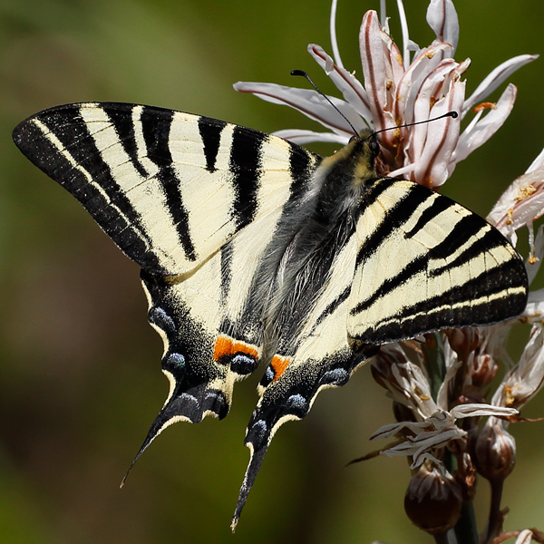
How far is it from the swallowtail butterfly located at (271,255) over to the pink-tinged petal located at (307,104)?

About 0.8 in

How far is it from point (342,281) over to point (202,148)?

About 0.9 in

How far is it from point (387,359) over to point (172,256)?

About 1.1 in

